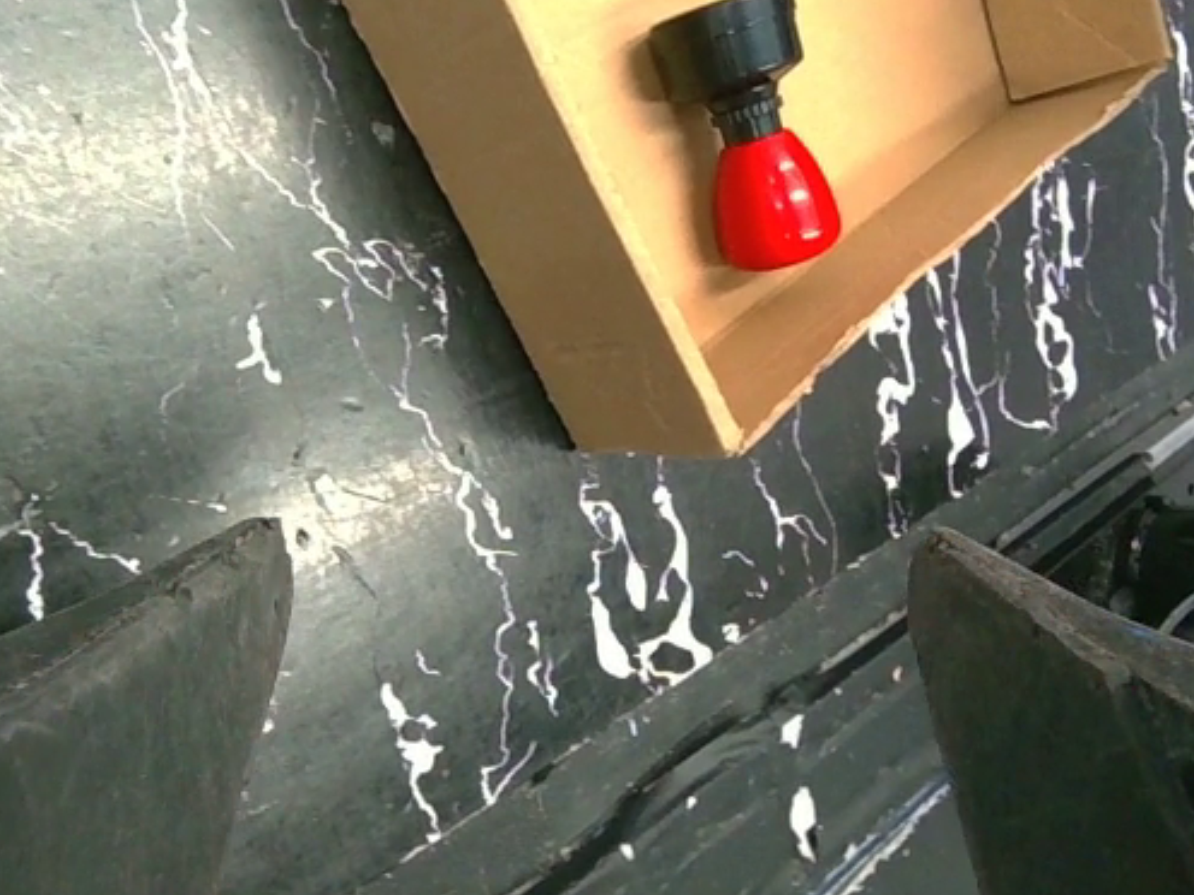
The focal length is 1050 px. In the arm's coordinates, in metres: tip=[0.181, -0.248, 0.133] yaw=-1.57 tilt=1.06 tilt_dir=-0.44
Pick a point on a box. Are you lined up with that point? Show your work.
Box: at (1024, 1)
Going straight down, the gripper lands at: (291, 515)
Offset right in the picture ~ 0.267 m
Offset up in the picture ~ 0.189 m
Picture right, in the arm's axes = (cos(yaw), sin(yaw)) = (cos(-1.57), sin(-1.57)) = (0.001, -1.000)
Picture up, in the arm's axes = (-sin(yaw), cos(yaw)) = (1.000, 0.001)
Move = offset right * picture right + offset up * picture up = 0.267 * (0.001, -1.000) + 0.189 * (1.000, 0.001) = (0.189, -0.267) m
New position = tip + move = (0.181, -0.248) + (0.189, -0.267) = (0.370, -0.515) m
Length of the move = sqrt(0.189**2 + (-0.267)**2) = 0.327 m
Lined up (within 0.02 m)? 0.327 >= 0.02, so no
